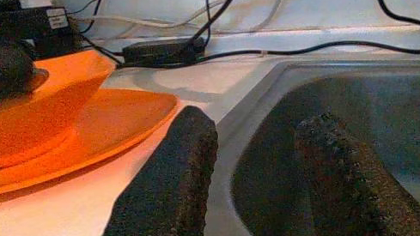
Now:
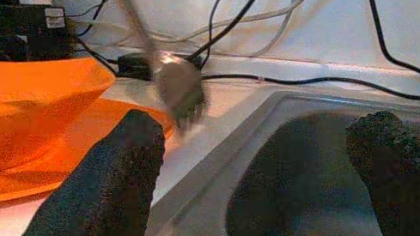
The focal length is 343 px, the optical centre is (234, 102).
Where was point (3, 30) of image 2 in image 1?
[10, 36]
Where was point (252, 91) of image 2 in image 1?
[255, 65]
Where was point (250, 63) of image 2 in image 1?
[252, 38]
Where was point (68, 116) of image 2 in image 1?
[74, 106]
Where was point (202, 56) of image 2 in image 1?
[203, 37]
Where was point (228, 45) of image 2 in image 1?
[228, 23]
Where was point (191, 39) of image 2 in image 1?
[190, 22]
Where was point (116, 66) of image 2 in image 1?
[121, 58]
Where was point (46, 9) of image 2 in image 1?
[48, 11]
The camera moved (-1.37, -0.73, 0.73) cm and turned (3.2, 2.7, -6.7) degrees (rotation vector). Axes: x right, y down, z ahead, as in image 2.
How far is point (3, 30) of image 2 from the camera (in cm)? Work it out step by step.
In image 1: (10, 36)
Lens distortion: small
Without the rotation = (10, 36) rotated by (-3.2, -2.7, 6.7) degrees = (-3, 27)
Disparity in x = -3 - 3 = -6 px, too small to triangulate
Depth ~ 57.6 cm
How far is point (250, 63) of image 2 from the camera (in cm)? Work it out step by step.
In image 1: (252, 38)
Lens distortion: small
Without the rotation = (252, 38) rotated by (-3.2, -2.7, 6.7) degrees = (242, 59)
Disparity in x = 242 - 250 = -8 px, too small to triangulate
Depth ~ 56.6 cm
